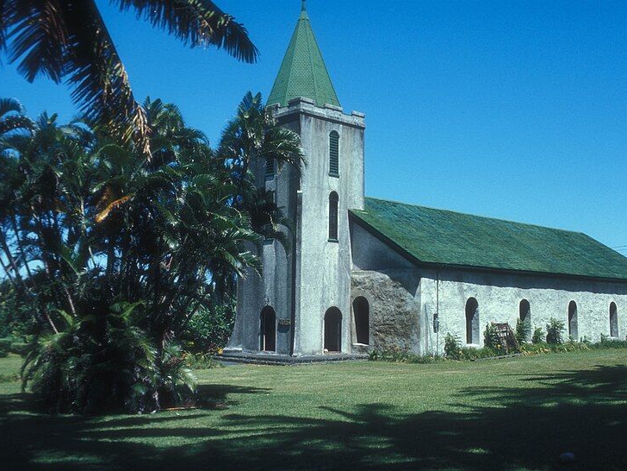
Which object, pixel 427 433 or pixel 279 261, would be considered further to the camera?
pixel 279 261

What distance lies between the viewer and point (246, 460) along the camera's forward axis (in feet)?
32.9

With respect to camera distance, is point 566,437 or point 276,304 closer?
point 566,437

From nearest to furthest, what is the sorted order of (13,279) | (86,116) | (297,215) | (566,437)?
(566,437), (86,116), (13,279), (297,215)

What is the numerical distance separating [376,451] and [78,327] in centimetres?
820

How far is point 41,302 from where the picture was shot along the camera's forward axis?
54.7ft

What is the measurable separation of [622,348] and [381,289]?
1600 centimetres

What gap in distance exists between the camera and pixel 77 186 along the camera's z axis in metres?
15.7

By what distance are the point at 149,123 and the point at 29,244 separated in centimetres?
411

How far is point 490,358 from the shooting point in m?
31.8

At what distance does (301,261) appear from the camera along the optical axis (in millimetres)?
31420

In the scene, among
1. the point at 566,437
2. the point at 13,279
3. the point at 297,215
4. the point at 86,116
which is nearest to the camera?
the point at 566,437

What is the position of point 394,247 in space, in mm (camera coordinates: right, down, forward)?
(3702, 529, 31565)

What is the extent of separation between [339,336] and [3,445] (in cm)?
2255

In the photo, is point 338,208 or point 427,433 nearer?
point 427,433

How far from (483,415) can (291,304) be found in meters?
18.4

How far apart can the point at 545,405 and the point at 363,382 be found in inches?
298

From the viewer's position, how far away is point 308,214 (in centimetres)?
3195

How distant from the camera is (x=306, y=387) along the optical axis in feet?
67.4

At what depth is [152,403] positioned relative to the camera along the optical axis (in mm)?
16240

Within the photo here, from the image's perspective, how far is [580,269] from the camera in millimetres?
40578

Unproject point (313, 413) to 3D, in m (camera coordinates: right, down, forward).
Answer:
(-0.01, 3.81, 14.90)

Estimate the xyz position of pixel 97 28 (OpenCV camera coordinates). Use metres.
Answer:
(-3.93, -3.76, 12.74)
